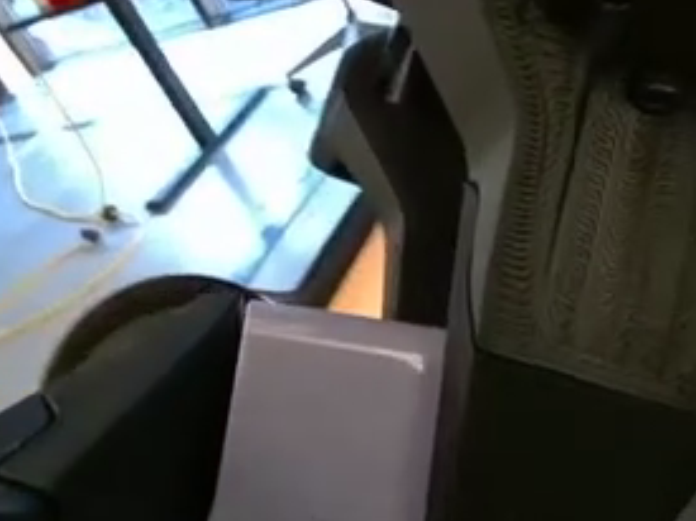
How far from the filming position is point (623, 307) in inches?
2.90

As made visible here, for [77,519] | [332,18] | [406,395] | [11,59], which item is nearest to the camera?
[77,519]

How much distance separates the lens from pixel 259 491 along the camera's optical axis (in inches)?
3.53

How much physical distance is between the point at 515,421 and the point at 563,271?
15 mm

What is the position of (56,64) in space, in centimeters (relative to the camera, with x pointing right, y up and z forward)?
(-176.9, 120.0, 497.2)

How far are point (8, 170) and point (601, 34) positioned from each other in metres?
4.474

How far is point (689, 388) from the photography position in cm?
7.5

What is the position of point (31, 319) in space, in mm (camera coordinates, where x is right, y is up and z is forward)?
(-1070, -197, 2845)

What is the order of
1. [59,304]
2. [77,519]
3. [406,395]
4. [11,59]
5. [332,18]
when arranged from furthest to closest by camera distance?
[11,59], [332,18], [59,304], [406,395], [77,519]

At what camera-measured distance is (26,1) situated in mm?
2721

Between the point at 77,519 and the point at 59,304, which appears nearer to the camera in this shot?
the point at 77,519

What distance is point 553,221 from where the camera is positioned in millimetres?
72

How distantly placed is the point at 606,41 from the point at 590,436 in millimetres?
37

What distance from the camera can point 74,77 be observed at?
4761mm

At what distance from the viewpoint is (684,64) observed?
66mm

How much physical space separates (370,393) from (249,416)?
0.013 meters

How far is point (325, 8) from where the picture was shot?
3.639m

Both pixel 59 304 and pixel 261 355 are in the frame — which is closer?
pixel 261 355

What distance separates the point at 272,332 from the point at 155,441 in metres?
0.018

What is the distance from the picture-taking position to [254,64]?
3619 mm

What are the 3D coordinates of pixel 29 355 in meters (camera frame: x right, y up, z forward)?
(-1.008, -0.296, 2.670)

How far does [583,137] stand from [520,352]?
2.0 centimetres
